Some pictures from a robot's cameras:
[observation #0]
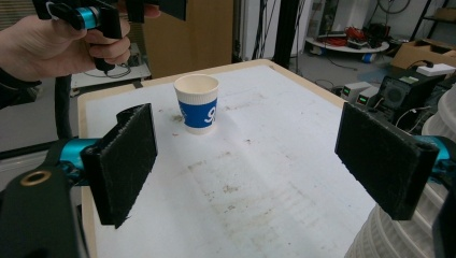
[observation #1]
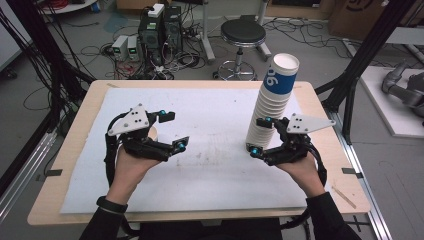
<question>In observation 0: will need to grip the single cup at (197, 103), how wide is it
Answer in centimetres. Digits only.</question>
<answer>6.8</answer>
